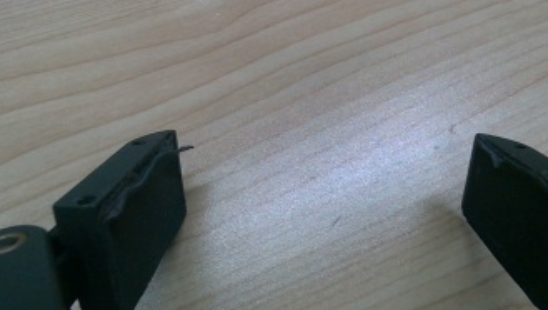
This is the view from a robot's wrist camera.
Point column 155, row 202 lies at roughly 7.8cm from the camera.
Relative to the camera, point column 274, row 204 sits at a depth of 10.6cm.
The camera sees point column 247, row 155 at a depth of 11.3cm.
